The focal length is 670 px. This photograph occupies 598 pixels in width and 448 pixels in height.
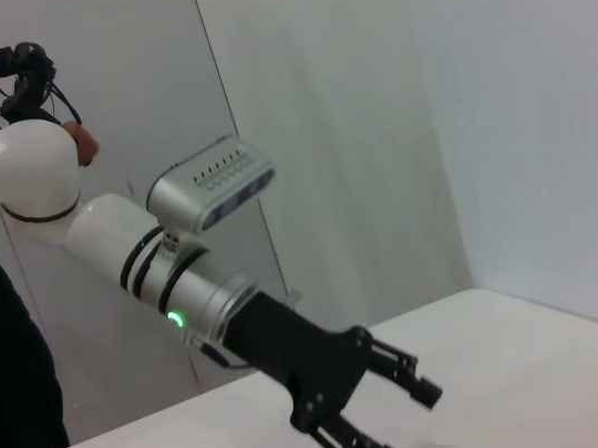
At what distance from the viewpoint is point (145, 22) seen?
5.937 ft

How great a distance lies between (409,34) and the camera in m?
1.061

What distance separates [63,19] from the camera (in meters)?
1.755

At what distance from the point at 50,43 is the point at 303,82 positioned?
0.726 metres

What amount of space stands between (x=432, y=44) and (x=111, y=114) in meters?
1.197

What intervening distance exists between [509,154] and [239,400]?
1.338 feet

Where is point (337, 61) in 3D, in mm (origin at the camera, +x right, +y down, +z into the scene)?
(74, -317, 1302)

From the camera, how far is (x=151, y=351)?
1.917 metres

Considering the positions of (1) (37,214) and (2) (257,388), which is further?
(2) (257,388)

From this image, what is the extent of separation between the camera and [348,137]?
53.43 inches

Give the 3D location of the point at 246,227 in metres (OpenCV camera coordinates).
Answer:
(-0.156, 0.010, 1.987)

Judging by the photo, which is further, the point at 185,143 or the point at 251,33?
the point at 185,143

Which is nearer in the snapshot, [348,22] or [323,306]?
[348,22]

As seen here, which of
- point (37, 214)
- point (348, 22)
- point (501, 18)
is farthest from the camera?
point (348, 22)

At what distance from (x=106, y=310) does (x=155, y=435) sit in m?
1.215

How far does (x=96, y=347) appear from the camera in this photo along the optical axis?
1.875 metres

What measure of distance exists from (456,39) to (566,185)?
22.6cm

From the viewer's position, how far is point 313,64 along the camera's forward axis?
139.7cm

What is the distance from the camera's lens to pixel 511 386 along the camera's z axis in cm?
61.9

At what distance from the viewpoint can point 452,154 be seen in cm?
87.2

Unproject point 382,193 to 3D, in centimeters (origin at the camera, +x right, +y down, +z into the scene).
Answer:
(16.3, -6.0, 129.8)

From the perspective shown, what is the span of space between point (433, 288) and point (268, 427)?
638 millimetres

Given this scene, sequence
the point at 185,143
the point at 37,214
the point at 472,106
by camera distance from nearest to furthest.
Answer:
1. the point at 37,214
2. the point at 472,106
3. the point at 185,143
